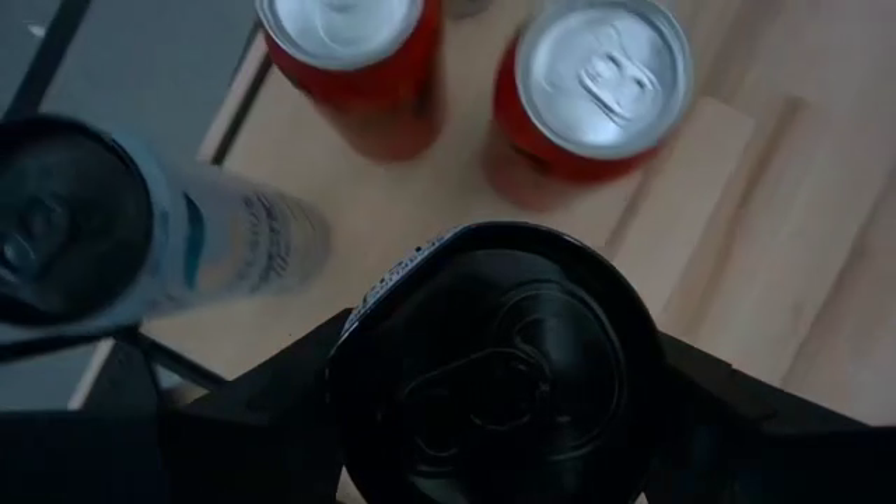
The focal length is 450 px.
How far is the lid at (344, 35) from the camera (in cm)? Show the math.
Actual size: about 4.4 cm
Endpoints: (270, 35), (409, 35)
Size in the image = 409 - 270 = 139 px
Depth = focal length * actual size / size in the image = 450 * 4.4 / 139 = 14.2 cm
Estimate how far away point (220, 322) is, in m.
0.27
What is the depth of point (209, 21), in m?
1.18
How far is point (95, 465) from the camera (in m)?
0.04
